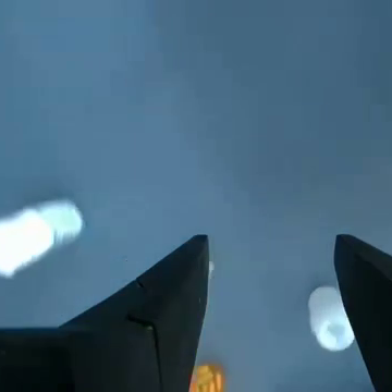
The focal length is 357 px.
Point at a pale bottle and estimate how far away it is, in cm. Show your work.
Location: (25, 236)
Edges: (17, 212), (40, 258)
Size in pixels = sqrt((40 - 17)**2 + (258 - 212)**2) = 51 px
Actual size ~ 4.2 cm
Distance = focal length * actual size / size in pixels = 357 * 4.2 / 51 = 29.4 cm
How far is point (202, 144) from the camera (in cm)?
33.2
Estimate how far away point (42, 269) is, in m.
0.357
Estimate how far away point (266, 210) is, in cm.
33.5
